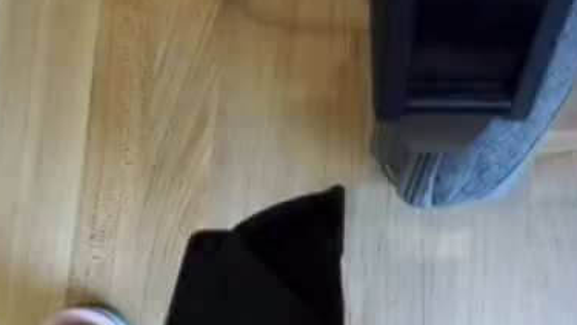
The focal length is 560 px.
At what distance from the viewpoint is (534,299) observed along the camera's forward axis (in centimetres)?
27.1

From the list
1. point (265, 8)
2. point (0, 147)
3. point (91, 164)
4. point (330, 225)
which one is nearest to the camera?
point (330, 225)

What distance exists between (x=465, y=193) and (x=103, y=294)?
0.775 ft

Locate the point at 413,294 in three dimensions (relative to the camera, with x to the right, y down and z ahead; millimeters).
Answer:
(67, 71, 294)

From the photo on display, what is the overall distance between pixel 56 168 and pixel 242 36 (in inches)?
6.04

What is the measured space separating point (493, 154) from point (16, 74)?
1.063ft

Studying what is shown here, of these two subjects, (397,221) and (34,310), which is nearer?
(397,221)

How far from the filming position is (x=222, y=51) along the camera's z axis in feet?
1.147

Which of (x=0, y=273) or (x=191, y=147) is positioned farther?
(x=0, y=273)

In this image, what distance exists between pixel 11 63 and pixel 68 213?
11.4 cm

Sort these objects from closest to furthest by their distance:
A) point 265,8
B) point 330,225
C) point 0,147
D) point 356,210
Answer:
point 330,225 → point 356,210 → point 265,8 → point 0,147

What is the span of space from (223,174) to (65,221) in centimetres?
11.6

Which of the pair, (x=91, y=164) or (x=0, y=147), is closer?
(x=91, y=164)

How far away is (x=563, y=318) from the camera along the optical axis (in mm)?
266

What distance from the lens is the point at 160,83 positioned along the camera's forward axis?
1.192ft

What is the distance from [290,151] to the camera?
328 mm

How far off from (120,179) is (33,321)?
111 mm

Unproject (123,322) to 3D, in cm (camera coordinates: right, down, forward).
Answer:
(-9.8, 9.7, 34.8)

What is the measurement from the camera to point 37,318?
381mm

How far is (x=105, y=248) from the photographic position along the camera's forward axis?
0.367m

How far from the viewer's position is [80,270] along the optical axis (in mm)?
372

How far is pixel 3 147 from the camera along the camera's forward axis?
40.3cm

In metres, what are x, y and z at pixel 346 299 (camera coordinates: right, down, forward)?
(0.033, 0.076, 0.307)
